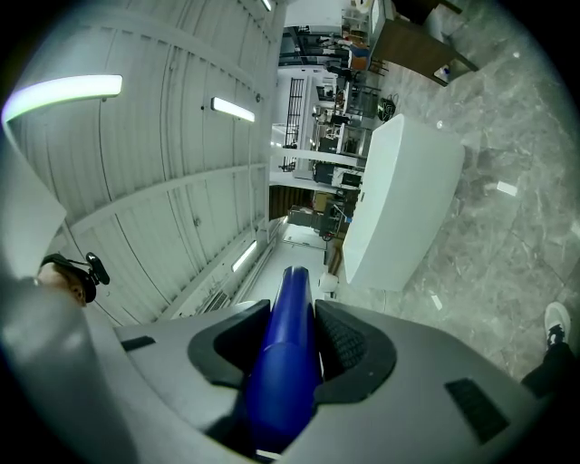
The spot at pixel (230,128) is it farther from camera than the spot at pixel (269,259)? (Y/N)

N

The spot at pixel (218,121) is it farther from camera than the spot at pixel (243,273)? (Y/N)

N

The spot at pixel (198,293) is it farther from camera than the spot at pixel (343,151)? (Y/N)

N

What depth would a depth sensor at the camera report for the spot at pixel (189,249)? I need it in cm. A rough figure will do. Answer in a sentence.

The camera is 188 centimeters from the spot at pixel (189,249).

Determine the distance from the spot at pixel (269,259) to the spot at pixel (343,151). I need it in cm. A rough figure will do. Answer in a sentence.

That's roughly 404 centimeters.

Determine the distance from the spot at pixel (189,249) to the spot at pixel (218,121). I need it in cm. A rough figure will do. Tell me briefly.

Looks like 216 centimeters.

Not the pixel distance, the real one: how far is the spot at pixel (230,128) from the spot at pixel (243,273)? I need it in cm. A rough figure will do. Tell me briefly.

362 centimeters or so.

